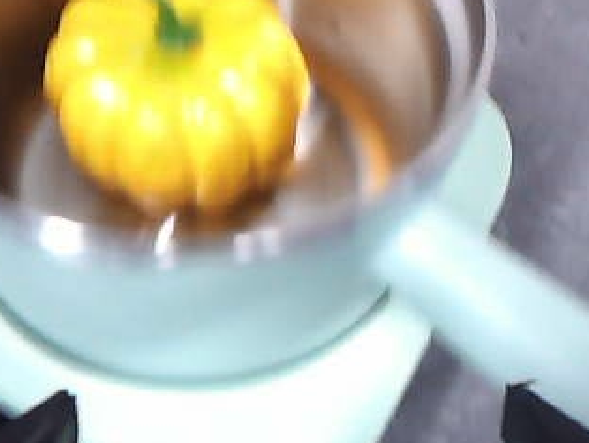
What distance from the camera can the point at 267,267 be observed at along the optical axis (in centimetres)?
18.7

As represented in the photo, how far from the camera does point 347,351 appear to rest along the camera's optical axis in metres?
0.259

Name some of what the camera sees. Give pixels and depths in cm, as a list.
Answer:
- pumpkin [175, 85]: 24.5 cm

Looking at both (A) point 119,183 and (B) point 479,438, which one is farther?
(B) point 479,438

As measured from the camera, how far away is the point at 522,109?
1.264ft

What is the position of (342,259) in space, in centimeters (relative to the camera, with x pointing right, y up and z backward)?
(1.1, -0.9, -19.9)

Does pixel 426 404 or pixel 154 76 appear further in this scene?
pixel 426 404

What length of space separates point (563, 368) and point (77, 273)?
11.1cm

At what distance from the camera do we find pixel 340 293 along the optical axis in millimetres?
218

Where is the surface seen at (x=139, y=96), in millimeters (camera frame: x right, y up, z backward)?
(-45, 36, -244)

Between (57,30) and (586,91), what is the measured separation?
245 millimetres

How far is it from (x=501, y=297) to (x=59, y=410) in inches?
4.62

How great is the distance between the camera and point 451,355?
1.054ft

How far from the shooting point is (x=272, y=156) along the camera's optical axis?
263 mm

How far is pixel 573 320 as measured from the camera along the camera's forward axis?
196mm

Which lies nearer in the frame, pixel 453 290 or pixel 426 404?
pixel 453 290

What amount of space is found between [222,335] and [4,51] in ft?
0.368

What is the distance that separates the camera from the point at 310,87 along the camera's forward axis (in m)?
0.288
